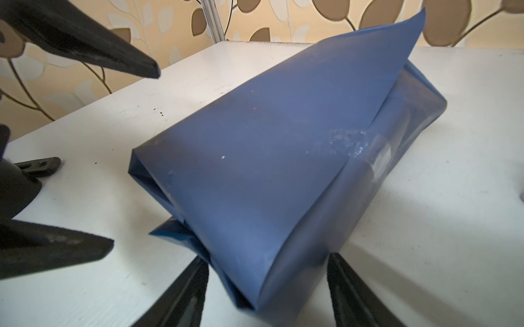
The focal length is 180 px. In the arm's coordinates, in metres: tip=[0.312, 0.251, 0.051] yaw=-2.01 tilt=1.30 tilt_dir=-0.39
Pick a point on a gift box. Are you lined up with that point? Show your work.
Gift box: pixel (266, 173)
Where the gripper would land if it went straight down: (265, 263)
Gap right in the image ≈ 0.006 m
Gap up in the image ≈ 0.028 m
Image right, in the arm's axes = (cos(yaw), sin(yaw)) = (cos(-2.01), sin(-2.01)) = (-0.425, -0.905)
Image up, in the arm's axes = (-sin(yaw), cos(yaw)) = (0.905, -0.425)
Move = gap right · image right + gap up · image up = 0.006 · (-0.425, -0.905) + 0.028 · (0.905, -0.425) = (0.023, -0.017) m
New position = tip + move = (0.312, 0.251) + (0.023, -0.017) = (0.335, 0.234) m
Distance to move = √(0.023² + (-0.017)²) = 0.029 m
Lined up (within 0.02 m)? 0.029 ≥ 0.02, so no
